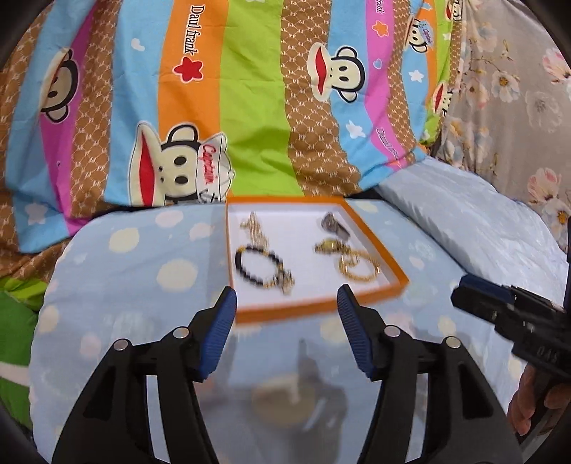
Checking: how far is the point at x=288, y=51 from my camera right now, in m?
0.409 metres
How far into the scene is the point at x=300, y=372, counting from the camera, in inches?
6.5 inches
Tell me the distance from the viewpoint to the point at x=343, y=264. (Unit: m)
0.287 metres
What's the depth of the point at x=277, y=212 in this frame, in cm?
36.4 centimetres
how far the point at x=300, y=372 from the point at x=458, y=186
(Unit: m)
0.820 metres
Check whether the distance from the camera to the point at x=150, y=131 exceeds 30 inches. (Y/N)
N
